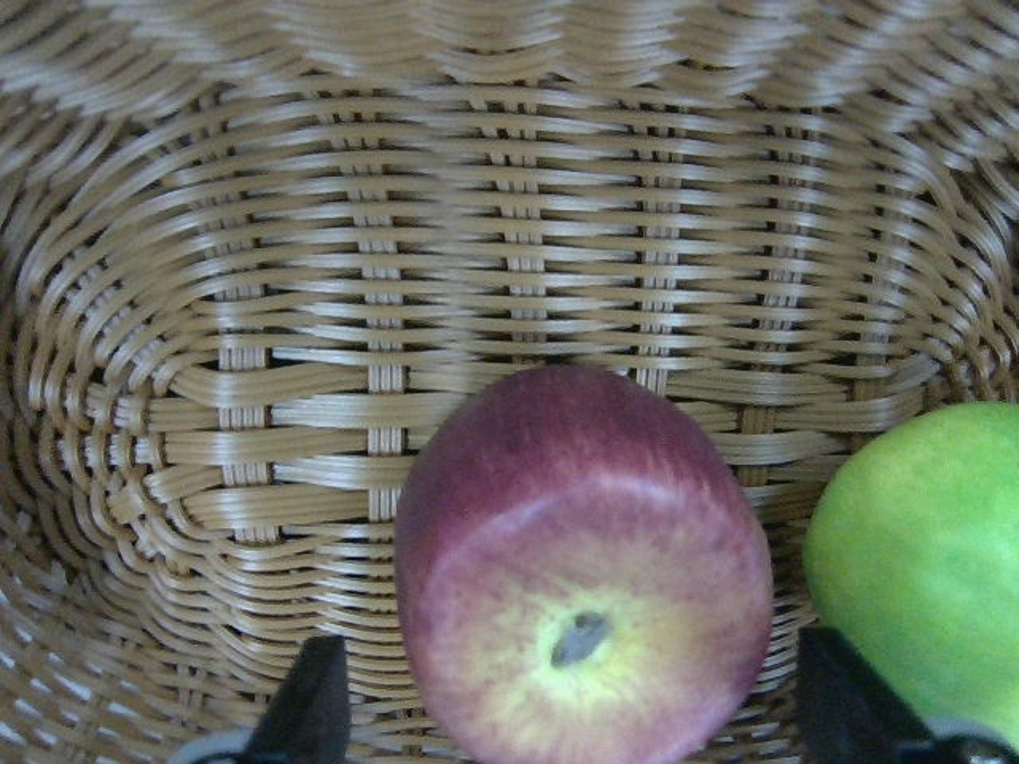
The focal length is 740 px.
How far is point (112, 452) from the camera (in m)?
0.177
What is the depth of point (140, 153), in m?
0.156
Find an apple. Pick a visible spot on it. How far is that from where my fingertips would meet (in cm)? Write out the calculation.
Where the fingertips would meet: at (567, 650), depth ≈ 16.0 cm
Apple: at (585, 564), depth ≈ 12.5 cm
Forward = object depth − fingertip depth = 12.5 − 16.0 = -3.5 cm
Right of the fingertips ≈ 0.0 cm
Down from the fingertips ≈ -2.7 cm
Total distance = √(forward² + right² + down²) = √((-3.5)² + 0.0² + (-2.7)²) = 4.4 cm
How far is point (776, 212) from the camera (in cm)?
18.0
